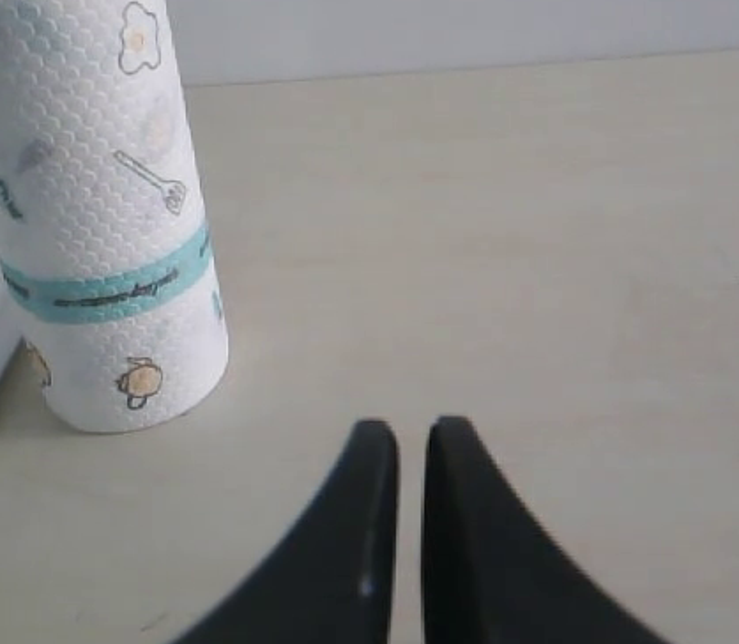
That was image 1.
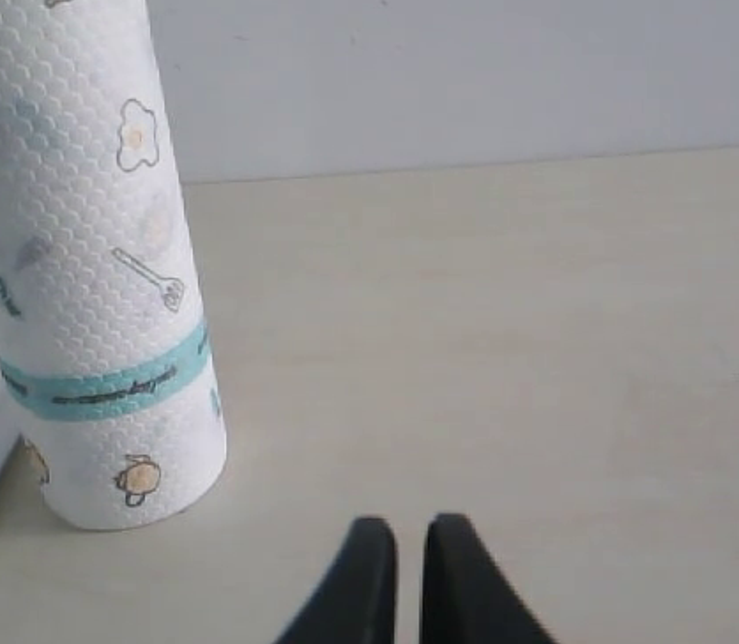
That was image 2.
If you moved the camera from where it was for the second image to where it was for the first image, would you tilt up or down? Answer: down
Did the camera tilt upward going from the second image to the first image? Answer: no
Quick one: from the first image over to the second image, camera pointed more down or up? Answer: up
